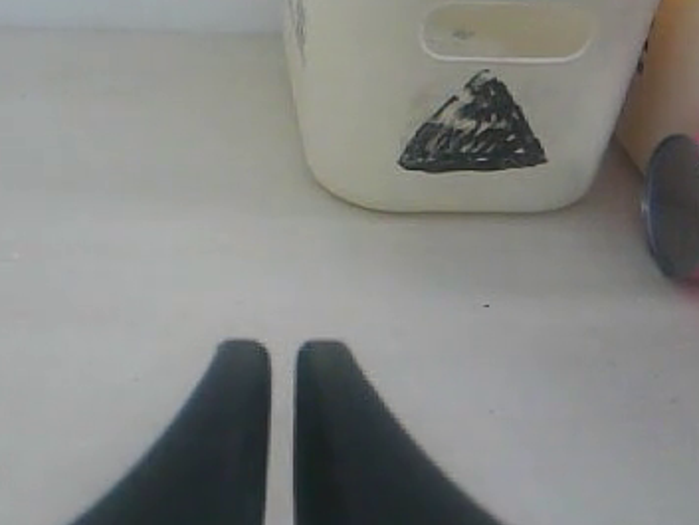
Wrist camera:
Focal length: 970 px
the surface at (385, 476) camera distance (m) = 0.085
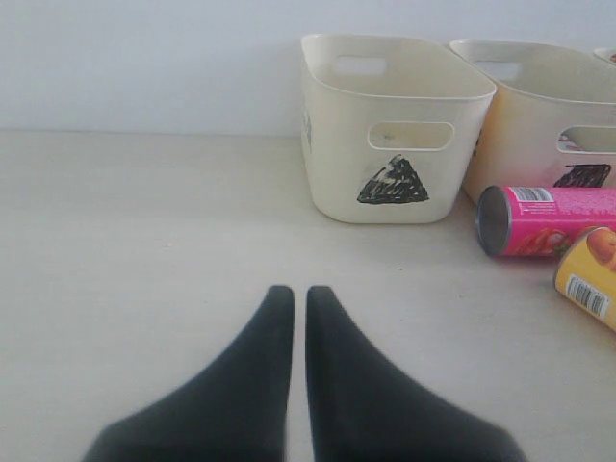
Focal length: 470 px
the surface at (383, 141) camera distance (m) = 0.583
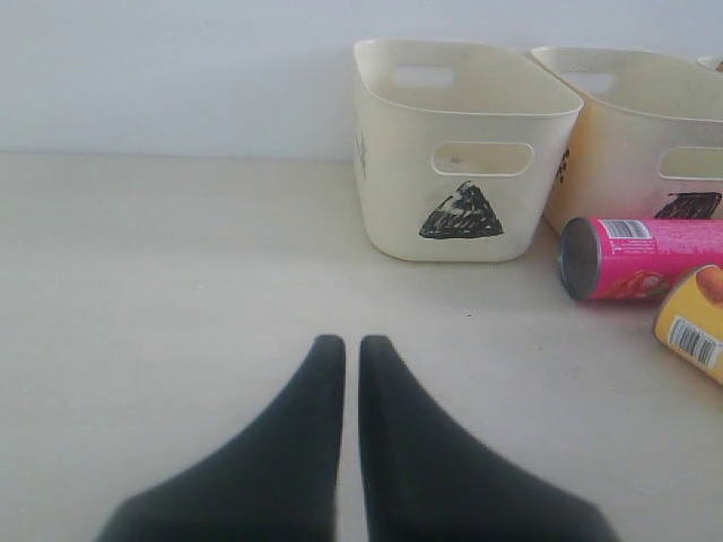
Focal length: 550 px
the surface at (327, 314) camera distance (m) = 0.431
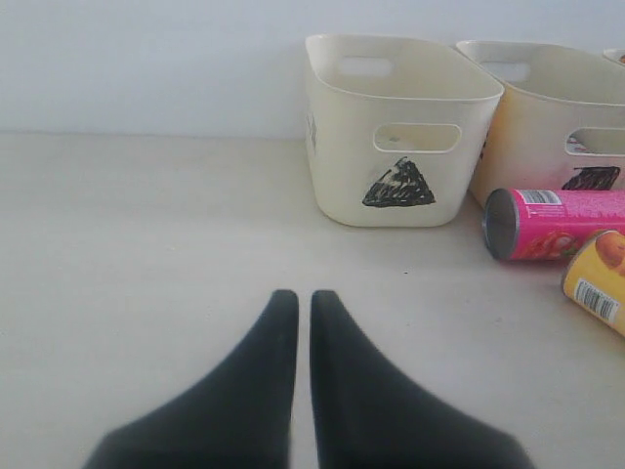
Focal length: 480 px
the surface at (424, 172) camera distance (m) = 0.464
